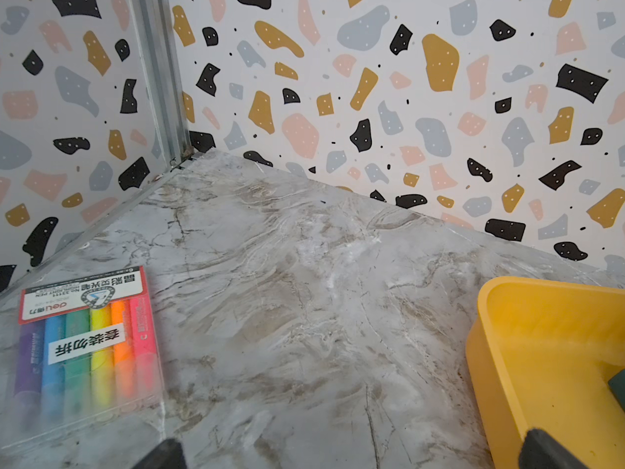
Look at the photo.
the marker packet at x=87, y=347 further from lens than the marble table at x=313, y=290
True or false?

False.

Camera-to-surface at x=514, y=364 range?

29.3 cm.

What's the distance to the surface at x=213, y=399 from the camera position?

26.1 cm.

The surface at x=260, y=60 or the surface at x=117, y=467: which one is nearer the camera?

The surface at x=117, y=467.

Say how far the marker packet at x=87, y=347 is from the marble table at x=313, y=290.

19.4 cm.

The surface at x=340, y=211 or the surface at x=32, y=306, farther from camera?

The surface at x=340, y=211.

